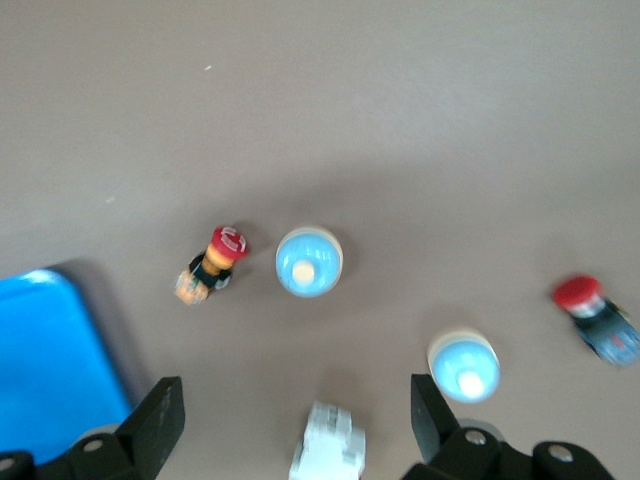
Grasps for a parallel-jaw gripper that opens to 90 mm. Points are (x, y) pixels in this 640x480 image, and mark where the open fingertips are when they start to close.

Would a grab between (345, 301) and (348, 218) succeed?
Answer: No

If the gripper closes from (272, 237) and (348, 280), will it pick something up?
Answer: Yes

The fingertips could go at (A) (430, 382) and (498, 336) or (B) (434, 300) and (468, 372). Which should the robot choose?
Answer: A

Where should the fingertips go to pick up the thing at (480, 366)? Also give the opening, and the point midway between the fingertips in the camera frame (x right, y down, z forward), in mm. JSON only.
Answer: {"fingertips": [[421, 372], [503, 346]], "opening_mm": 82, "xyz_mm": [136, 115, 375]}

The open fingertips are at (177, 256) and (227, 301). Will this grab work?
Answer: Yes

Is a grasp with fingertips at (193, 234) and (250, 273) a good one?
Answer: Yes

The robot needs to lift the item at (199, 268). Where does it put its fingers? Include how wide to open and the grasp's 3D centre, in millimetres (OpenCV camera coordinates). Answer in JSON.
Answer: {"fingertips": [[192, 245], [240, 285]], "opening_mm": 61, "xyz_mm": [-106, 24, 387]}

